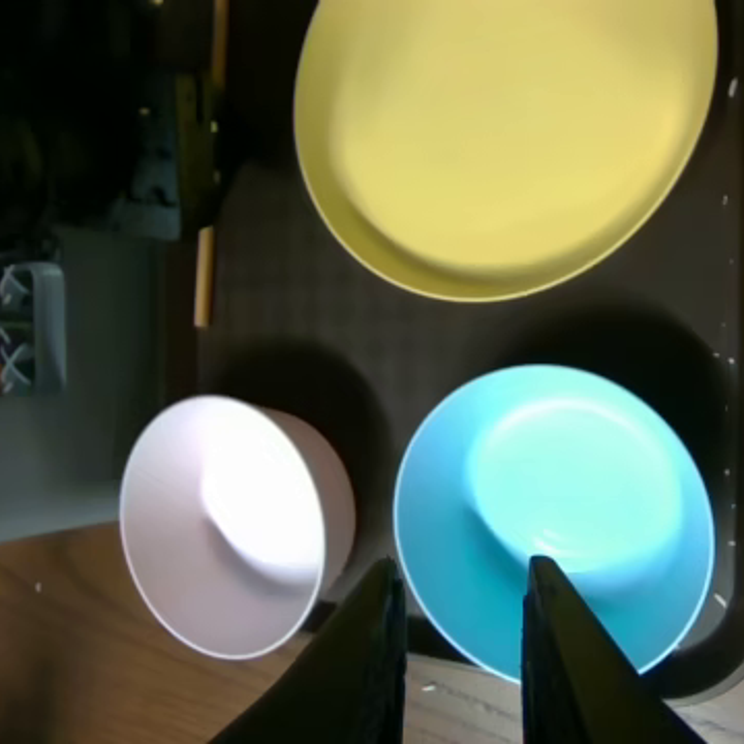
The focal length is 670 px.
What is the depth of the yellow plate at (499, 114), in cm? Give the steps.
Real span ≈ 17.6 cm
Edge pixels: (298, 150), (691, 150)
Span in pixels = 691 - 298 = 393 px
Distance from the camera = focal length · real span / span in pixels = 670 · 17.6 / 393 = 30.0 cm
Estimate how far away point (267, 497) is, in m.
0.35
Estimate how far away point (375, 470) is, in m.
0.33
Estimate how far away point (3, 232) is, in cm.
21.3
